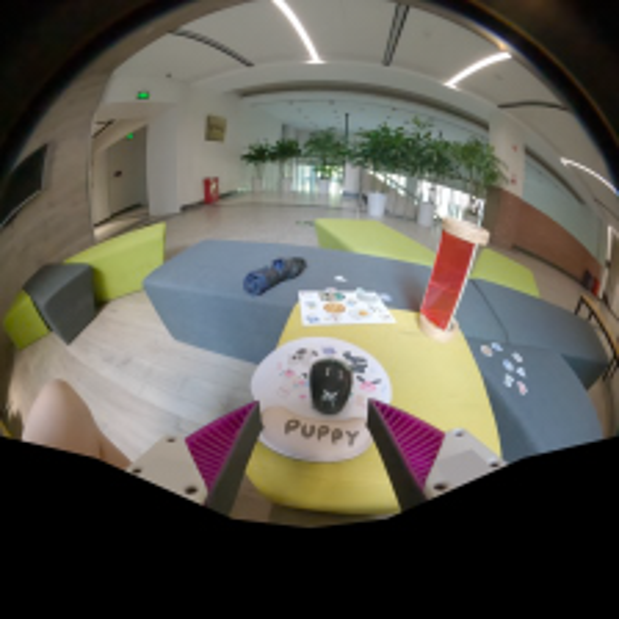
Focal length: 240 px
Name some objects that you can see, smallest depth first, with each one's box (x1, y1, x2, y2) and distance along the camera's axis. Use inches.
white puppy mouse pad: [251, 337, 392, 461], 11.4 in
black computer mouse: [310, 359, 354, 415], 12.9 in
red cylinder container: [420, 218, 489, 332], 14.9 in
dark blue folded umbrella: [243, 268, 282, 296], 26.4 in
green bench: [315, 218, 539, 298], 48.6 in
green potted plant: [453, 138, 508, 216], 108.7 in
green potted plant: [348, 124, 406, 218], 122.7 in
white plant pot: [368, 193, 387, 218], 140.5 in
white plant pot: [417, 202, 434, 227], 145.2 in
red fire extinguisher box: [204, 177, 218, 204], 178.6 in
green potted plant: [304, 130, 345, 193], 205.0 in
green potted plant: [271, 138, 301, 193], 210.7 in
green potted plant: [240, 141, 271, 191], 214.0 in

